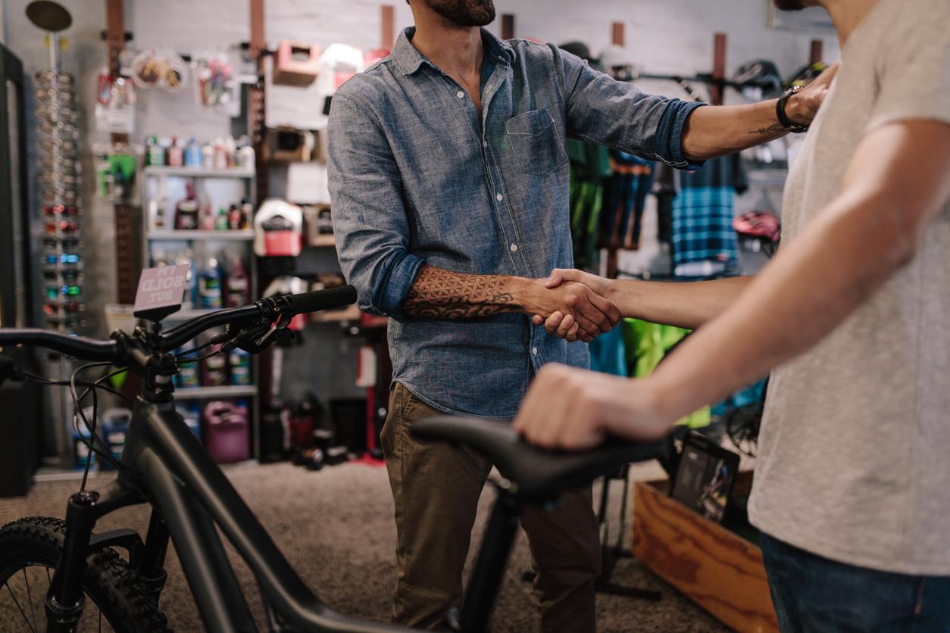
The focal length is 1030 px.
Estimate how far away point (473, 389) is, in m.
1.761
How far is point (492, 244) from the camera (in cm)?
178.3
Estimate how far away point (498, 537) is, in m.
1.176
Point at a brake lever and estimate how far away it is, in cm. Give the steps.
Position in the image: (259, 336)
Edge pixels: (221, 350), (289, 325)
Apparent size = √((289 − 221)² + (350 − 325)²) = 72 px
Actual size ≈ 11.0 cm
Distance from the camera = focal length × actual size / apparent size = 1030 × 11.0 / 72 = 157.4 cm
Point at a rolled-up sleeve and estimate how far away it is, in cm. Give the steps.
Position in the image: (369, 210)
Edge pixels: (346, 97), (392, 317)
Apparent size = √((392 − 346)² + (317 − 97)²) = 225 px
Actual size ≈ 37.9 cm
Distance from the camera = focal length × actual size / apparent size = 1030 × 37.9 / 225 = 173.5 cm
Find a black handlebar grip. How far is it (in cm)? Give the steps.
Position in the image: (324, 299)
Edge pixels: (294, 304), (355, 293)
Apparent size = √((355 − 294)² + (304 − 293)²) = 62 px
Actual size ≈ 9.7 cm
Distance from the camera = focal length × actual size / apparent size = 1030 × 9.7 / 62 = 161.1 cm
